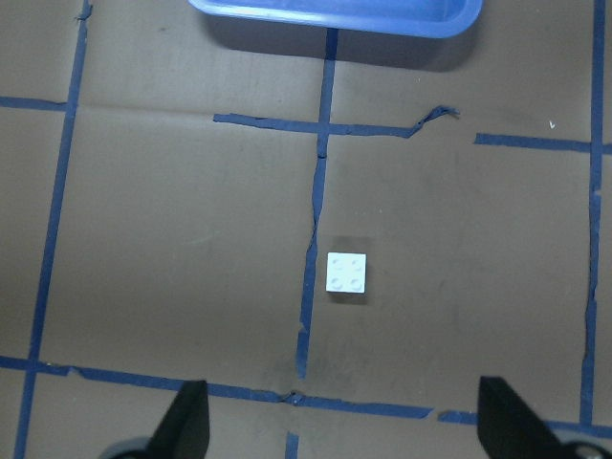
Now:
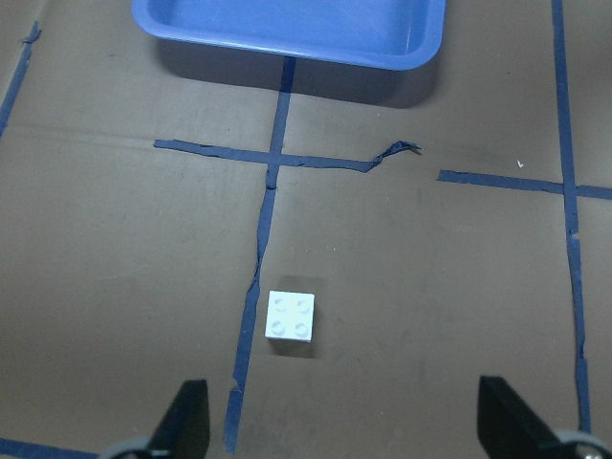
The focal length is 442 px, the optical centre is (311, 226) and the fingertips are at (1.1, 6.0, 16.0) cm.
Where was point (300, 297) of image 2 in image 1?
[354, 257]
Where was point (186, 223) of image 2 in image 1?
[250, 192]
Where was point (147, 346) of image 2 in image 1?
[228, 298]
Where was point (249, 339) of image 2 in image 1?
[311, 291]
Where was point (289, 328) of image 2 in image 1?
[346, 283]
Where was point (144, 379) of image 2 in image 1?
[228, 324]
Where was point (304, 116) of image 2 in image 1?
[349, 84]
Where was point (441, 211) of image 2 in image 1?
[476, 173]
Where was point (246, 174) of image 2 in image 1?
[299, 144]
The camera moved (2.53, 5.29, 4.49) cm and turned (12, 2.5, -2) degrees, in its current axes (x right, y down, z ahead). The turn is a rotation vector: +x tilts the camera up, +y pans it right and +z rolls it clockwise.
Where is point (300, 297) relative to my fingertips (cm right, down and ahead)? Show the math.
In image 1: (354, 257)
Lens distortion: small
Corrected for the turn = (354, 257) rotated by (-12, -2.5, 2) degrees = (333, 354)
Shift in y = 354 - 297 = 57 px
Pixels from centre = 354 - 226 = 128 px
Depth = (focal length * move down - pixels from centre * move ahead) / shift = (442 * 5.29 - 128 * 4.49) / 57 = (2338.18 - 574.72) / 57 = 1763.46 / 57 = 30.9 cm
Right of the camera = (x - centre x) * depth / focal length = (300 - 311) * 30.9 / 442 = -0.8 cm
Down from the camera = (y - centre y) * depth / focal length = (297 - 226) * 30.9 / 442 = 5.0 cm
From the fingertips = (right, down, depth) - fingertips = (-0.8, 5.0, 30.9) - (1.1, 6.0, 16.0) = (-1.9, -1.0, 14.9) cm
Would the fingertips close on that exact spot? no
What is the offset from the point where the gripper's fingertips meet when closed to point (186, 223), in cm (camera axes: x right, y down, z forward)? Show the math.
In image 1: (250, 192)
Lens distortion: small
Corrected for the turn = (250, 192) rotated by (-12, -2.5, 2) degrees = (229, 283)
Shift in y = 283 - 223 = 60 px
Pixels from centre = 283 - 226 = 57 px
Depth = (focal length * move down - pixels from centre * move ahead) / shift = (442 * 5.29 - 57 * 4.49) / 60 = (2338.18 - 255.93) / 60 = 2082.25 / 60 = 34.7 cm
Right of the camera = (x - centre x) * depth / focal length = (186 - 311) * 34.7 / 442 = -9.8 cm
Down from the camera = (y - centre y) * depth / focal length = (223 - 226) * 34.7 / 442 = -0.2 cm
From the fingertips = (right, down, depth) - fingertips = (-9.8, -0.2, 34.7) - (1.1, 6.0, 16.0) = (-10.9, -6.2, 18.7) cm
Would the fingertips close on that exact spot? no
